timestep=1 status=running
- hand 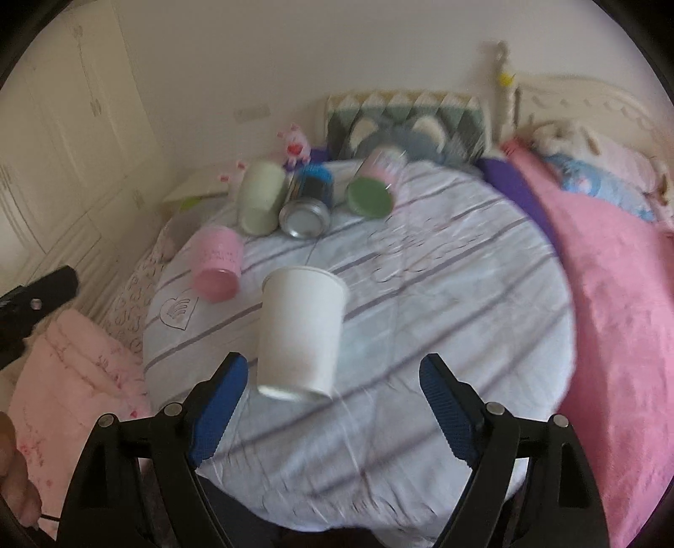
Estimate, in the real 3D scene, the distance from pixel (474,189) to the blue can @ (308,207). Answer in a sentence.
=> As the crow flies, pixel (474,189) to the blue can @ (308,207) is 27.8 centimeters.
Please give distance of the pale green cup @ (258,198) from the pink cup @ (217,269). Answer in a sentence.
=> The 3D distance between the pale green cup @ (258,198) and the pink cup @ (217,269) comes to 12.6 centimeters.
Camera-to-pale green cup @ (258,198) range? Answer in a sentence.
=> The distance from the camera to the pale green cup @ (258,198) comes out to 32.8 centimeters.
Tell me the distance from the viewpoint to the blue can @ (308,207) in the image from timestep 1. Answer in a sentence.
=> The camera sees the blue can @ (308,207) in the image from timestep 1 at a depth of 29.7 centimeters.
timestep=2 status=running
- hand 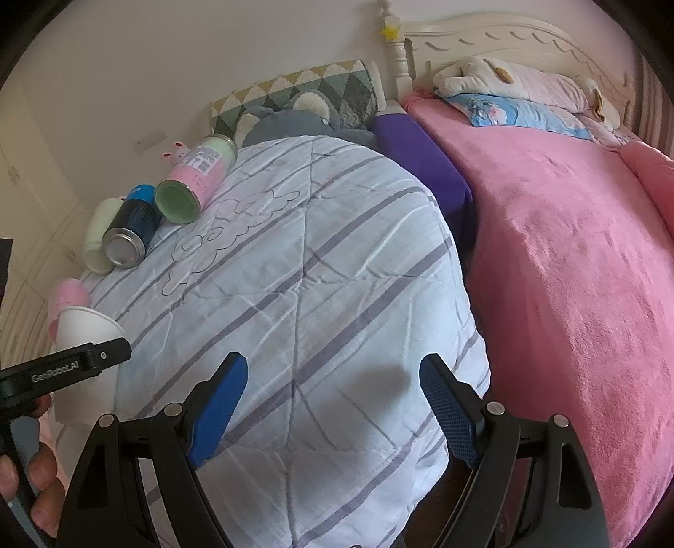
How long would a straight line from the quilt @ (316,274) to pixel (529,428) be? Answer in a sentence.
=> Measured point to point, the quilt @ (316,274) and pixel (529,428) are 14.9 centimeters apart.
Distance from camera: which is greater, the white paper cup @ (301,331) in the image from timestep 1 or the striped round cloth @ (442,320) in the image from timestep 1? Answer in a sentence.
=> Ranking the white paper cup @ (301,331) in the image from timestep 1 and the striped round cloth @ (442,320) in the image from timestep 1 by depth, the farther comes out as the striped round cloth.
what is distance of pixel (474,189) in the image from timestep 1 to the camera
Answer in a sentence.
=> The range from the camera to pixel (474,189) in the image from timestep 1 is 35.9 centimeters.
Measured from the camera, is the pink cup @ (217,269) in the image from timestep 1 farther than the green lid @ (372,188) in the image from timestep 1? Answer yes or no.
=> no
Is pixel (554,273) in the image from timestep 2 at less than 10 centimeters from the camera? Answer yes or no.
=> no
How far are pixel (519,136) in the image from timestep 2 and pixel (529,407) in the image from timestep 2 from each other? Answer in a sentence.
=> The direct distance between pixel (519,136) in the image from timestep 2 and pixel (529,407) in the image from timestep 2 works out to 76.5 centimeters.
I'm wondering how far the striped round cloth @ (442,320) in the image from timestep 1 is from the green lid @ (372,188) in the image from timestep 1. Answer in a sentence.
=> A string stretched from the green lid @ (372,188) in the image from timestep 1 to the striped round cloth @ (442,320) in the image from timestep 1 would measure 18.9 centimeters.
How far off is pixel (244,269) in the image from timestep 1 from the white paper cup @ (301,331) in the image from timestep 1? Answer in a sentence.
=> The actual distance between the white paper cup @ (301,331) in the image from timestep 1 and pixel (244,269) in the image from timestep 1 is close to 17.2 centimeters.
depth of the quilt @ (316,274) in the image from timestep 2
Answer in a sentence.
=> In camera coordinates, the quilt @ (316,274) in the image from timestep 2 has a depth of 17.3 centimeters.
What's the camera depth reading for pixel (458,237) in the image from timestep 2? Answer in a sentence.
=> In camera coordinates, pixel (458,237) in the image from timestep 2 has a depth of 51.4 centimeters.
